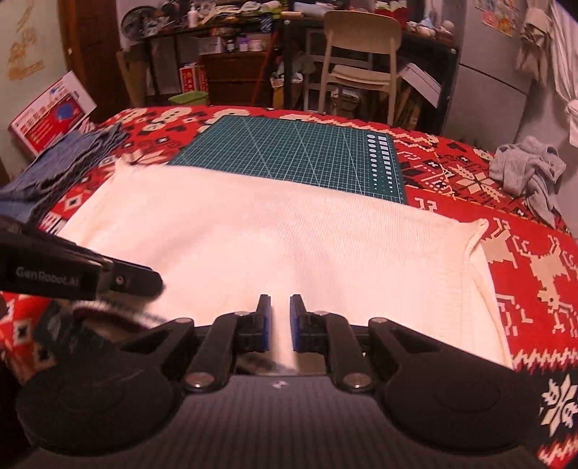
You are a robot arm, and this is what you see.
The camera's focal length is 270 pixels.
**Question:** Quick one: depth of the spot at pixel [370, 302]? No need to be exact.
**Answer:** 17 centimetres

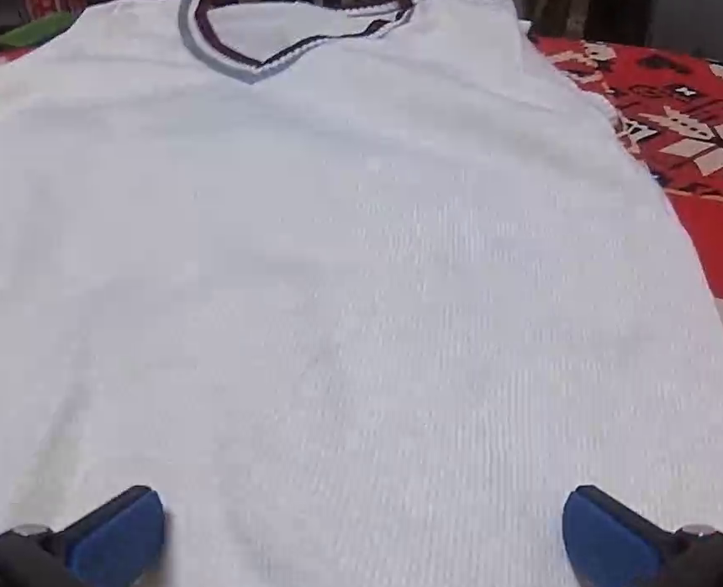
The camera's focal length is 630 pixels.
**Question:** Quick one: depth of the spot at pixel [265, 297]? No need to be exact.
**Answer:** 21 centimetres

